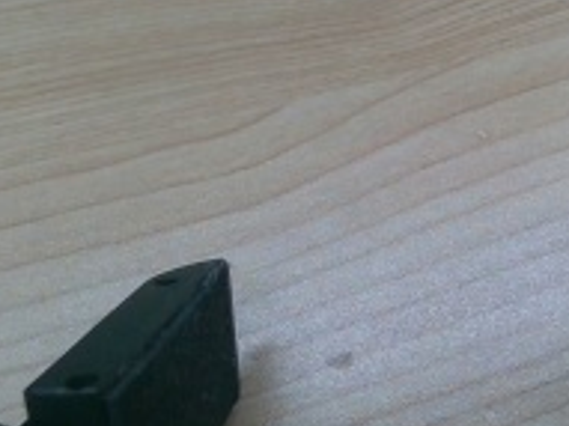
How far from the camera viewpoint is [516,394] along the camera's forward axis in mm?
97

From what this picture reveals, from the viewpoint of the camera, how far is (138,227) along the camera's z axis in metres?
0.129

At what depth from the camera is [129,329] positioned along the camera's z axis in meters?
0.092

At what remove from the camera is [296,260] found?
0.393 feet
